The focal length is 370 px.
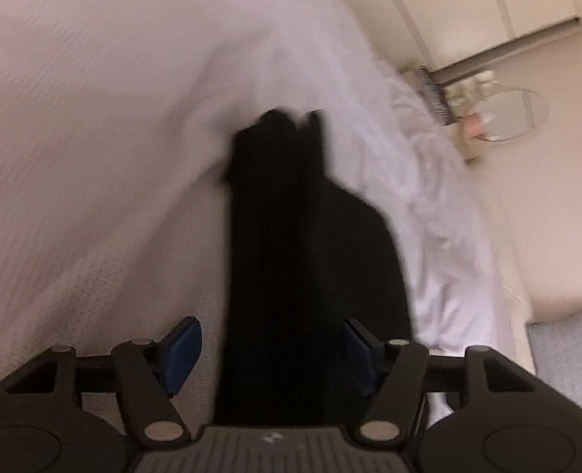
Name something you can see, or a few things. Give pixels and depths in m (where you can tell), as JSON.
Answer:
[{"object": "white bed cover", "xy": [34, 168], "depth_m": 0.103}, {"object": "grey cushion", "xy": [573, 351], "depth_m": 1.126}, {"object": "black garment", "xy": [281, 242], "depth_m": 0.196}, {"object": "round glass table", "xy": [509, 113]}, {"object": "crumpled white duvet", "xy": [439, 217], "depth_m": 0.813}]

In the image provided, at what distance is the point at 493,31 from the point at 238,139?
252.1 centimetres

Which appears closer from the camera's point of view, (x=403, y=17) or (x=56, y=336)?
(x=56, y=336)

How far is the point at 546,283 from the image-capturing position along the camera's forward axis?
139.2 centimetres

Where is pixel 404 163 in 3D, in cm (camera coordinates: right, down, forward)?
(24.2, -15.5, 75.0)

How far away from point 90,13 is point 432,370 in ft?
0.703

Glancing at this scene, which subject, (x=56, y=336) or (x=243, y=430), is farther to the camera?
(x=56, y=336)

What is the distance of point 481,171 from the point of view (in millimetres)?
1778

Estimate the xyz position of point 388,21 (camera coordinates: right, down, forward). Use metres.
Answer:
(0.599, -1.298, 1.907)

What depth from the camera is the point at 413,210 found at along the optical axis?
2.285ft

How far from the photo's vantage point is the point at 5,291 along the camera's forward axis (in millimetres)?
81

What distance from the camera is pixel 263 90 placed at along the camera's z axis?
11.47 inches

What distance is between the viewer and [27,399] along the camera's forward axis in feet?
0.189

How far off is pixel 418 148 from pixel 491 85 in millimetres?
1669

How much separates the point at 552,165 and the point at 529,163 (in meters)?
0.140

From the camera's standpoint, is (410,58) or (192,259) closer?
(192,259)

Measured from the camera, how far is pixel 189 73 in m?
0.205

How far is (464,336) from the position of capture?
2.284 ft
